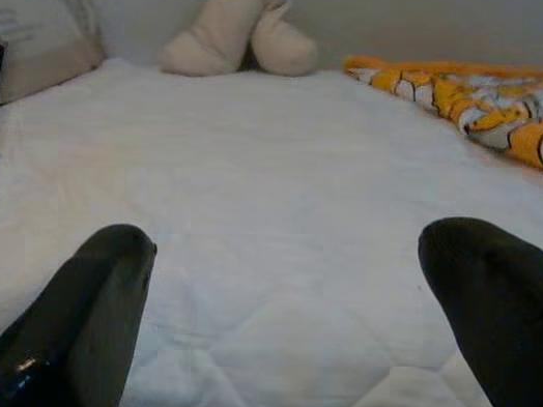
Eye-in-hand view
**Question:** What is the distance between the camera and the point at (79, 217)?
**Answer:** The depth of the point at (79, 217) is 46.2 cm.

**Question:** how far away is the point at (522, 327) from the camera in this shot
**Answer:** In camera coordinates, the point at (522, 327) has a depth of 7.2 cm.

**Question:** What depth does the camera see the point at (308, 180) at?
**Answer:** The depth of the point at (308, 180) is 59.5 cm.

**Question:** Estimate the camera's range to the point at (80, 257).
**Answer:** The point at (80, 257) is at a depth of 7.9 cm.

